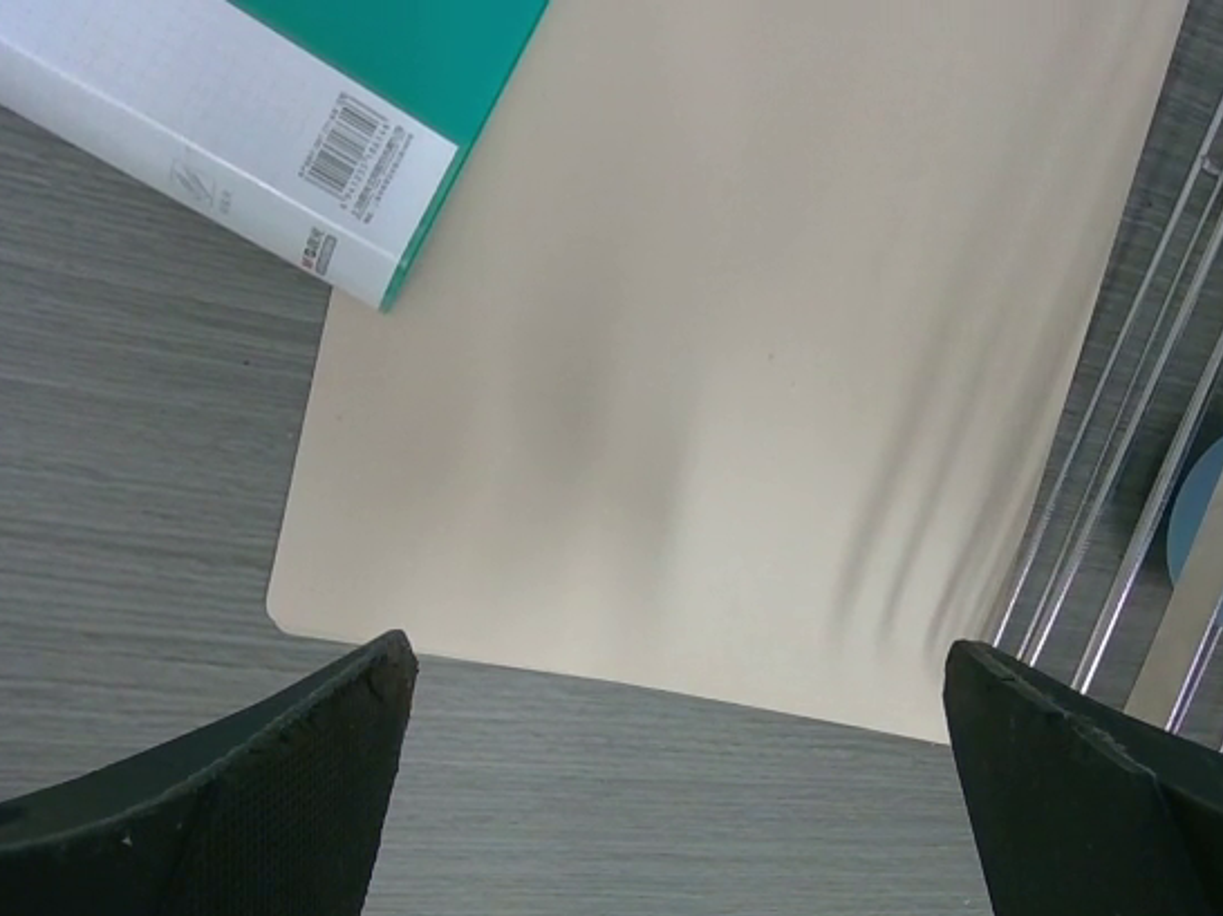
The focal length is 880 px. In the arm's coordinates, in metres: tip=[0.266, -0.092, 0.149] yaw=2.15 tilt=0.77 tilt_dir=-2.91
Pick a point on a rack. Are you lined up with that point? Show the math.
Rack: at (1087, 599)
Going straight down, the gripper lands at: (559, 535)
Offset right in the picture ≈ 0.207 m
Offset up in the picture ≈ -0.036 m
Picture right, in the arm's axes = (cos(yaw), sin(yaw)) = (cos(2.15), sin(2.15)) = (-0.547, 0.837)
Picture up, in the arm's axes = (-sin(yaw), cos(yaw)) = (-0.837, -0.547)
Move = offset right × picture right + offset up × picture up = 0.207 × (-0.547, 0.837) + (-0.036) × (-0.837, -0.547) = (-0.083, 0.193) m
Goal = tip + move = (0.266, -0.092) + (-0.083, 0.193) = (0.183, 0.101) m
Distance to move = √((-0.083)² + 0.193²) = 0.210 m
Lined up (within 0.02 m)? 0.210 ≥ 0.02, so no
